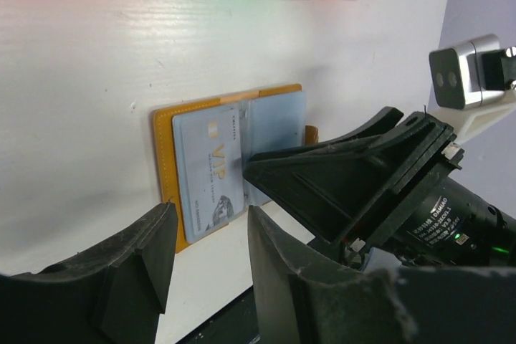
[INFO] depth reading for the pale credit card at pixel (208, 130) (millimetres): 222
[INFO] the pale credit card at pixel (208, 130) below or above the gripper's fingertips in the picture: above
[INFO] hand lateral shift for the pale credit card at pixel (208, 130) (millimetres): left 5
